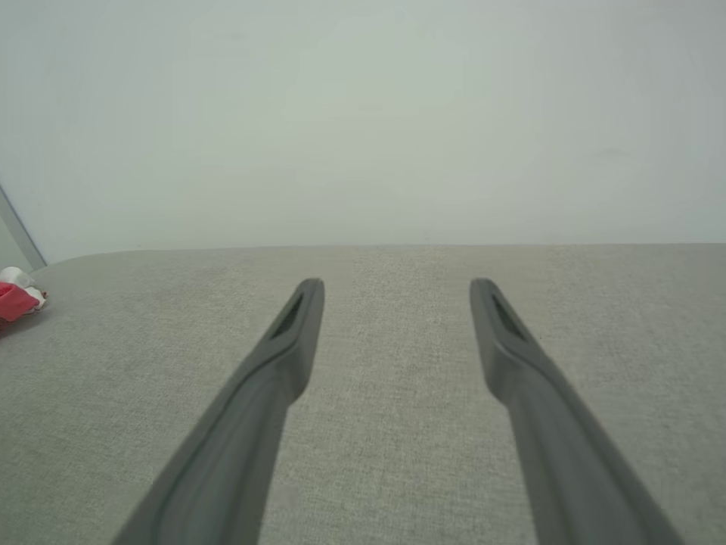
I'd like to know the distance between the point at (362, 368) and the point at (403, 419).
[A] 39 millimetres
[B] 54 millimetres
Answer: B
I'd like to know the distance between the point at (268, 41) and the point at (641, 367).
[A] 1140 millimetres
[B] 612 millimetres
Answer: B
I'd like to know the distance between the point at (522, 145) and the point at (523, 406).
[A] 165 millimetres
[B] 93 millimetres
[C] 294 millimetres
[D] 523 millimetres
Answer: D
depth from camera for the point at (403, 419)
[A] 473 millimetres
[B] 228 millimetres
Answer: B
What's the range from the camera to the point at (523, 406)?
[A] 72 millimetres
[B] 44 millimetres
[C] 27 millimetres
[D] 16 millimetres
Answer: A
